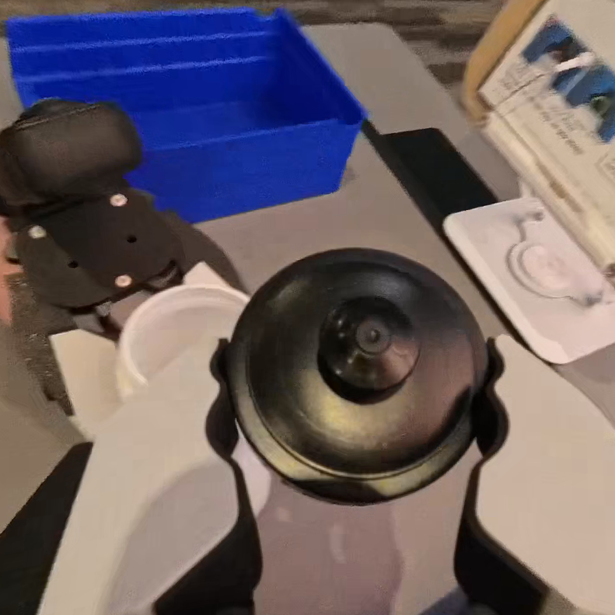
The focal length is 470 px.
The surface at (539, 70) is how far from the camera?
Close to 41.7 centimeters.
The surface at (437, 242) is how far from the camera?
Close to 54.6 centimeters.
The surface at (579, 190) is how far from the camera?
Close to 38.2 centimeters.
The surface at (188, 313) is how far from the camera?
Close to 21.9 centimeters.
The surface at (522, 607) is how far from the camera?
Close to 5.9 centimeters.
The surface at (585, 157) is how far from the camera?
Close to 38.0 centimeters.
